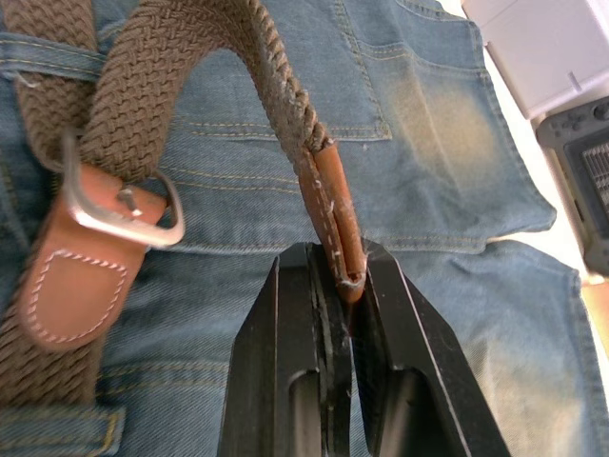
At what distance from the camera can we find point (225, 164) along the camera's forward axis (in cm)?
18.7

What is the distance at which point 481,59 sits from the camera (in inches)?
17.76

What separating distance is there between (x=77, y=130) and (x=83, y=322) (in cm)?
6.6

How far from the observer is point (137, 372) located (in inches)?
5.30

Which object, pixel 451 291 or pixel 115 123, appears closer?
pixel 115 123

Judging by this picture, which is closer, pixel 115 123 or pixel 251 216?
pixel 115 123

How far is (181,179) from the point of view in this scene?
0.565 feet

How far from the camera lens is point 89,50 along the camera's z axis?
0.478ft

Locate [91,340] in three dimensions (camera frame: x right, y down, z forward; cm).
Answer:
(-6.7, 3.6, 11.6)

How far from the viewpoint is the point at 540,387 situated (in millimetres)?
284

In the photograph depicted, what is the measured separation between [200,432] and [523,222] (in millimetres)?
324

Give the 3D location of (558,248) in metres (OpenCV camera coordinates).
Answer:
(0.290, 0.027, 0.428)

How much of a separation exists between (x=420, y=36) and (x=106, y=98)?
0.36 m

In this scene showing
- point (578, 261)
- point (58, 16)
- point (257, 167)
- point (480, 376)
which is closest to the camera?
point (58, 16)

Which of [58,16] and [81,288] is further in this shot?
[58,16]

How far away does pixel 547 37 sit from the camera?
0.46 metres

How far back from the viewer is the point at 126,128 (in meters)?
0.13

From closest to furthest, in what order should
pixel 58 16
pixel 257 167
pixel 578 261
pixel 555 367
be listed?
pixel 58 16 → pixel 257 167 → pixel 555 367 → pixel 578 261

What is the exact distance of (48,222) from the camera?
0.11 meters

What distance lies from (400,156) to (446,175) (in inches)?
2.08

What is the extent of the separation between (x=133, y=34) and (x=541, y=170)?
51.1cm

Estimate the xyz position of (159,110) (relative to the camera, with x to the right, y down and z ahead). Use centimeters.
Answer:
(-5.3, -4.1, 13.5)
